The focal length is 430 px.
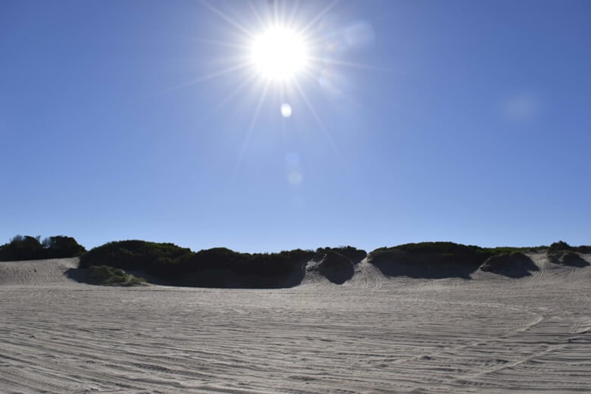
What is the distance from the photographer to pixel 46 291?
703 inches

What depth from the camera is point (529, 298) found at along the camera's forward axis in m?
14.7

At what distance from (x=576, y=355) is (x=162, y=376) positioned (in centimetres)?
492

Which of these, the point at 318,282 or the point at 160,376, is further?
the point at 318,282

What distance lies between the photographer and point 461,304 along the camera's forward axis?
13.5m

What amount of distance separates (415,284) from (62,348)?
2172 cm

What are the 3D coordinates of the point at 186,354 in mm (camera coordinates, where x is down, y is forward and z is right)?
(2030, 5504, -1397)

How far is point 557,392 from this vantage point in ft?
12.6

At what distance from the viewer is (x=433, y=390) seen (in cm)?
393

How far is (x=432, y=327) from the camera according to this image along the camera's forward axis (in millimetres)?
7938

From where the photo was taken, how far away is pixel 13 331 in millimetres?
7180

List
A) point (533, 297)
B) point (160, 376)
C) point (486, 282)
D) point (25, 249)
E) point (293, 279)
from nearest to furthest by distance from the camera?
point (160, 376)
point (533, 297)
point (486, 282)
point (293, 279)
point (25, 249)

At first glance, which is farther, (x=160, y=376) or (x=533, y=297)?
(x=533, y=297)

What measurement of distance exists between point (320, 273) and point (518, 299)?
49.8 feet

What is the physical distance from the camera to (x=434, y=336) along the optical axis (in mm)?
6902

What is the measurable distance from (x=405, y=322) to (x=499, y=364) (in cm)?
393

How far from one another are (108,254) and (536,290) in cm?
2679

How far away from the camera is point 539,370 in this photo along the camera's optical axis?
4.59 m

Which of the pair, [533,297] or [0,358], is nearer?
[0,358]

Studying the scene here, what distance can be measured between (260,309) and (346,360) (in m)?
6.95

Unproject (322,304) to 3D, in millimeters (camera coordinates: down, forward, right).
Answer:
(3557, 14211, 892)

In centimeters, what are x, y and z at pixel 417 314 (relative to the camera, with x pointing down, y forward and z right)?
(287, 1050, 300)

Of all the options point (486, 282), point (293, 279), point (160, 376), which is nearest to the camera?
point (160, 376)
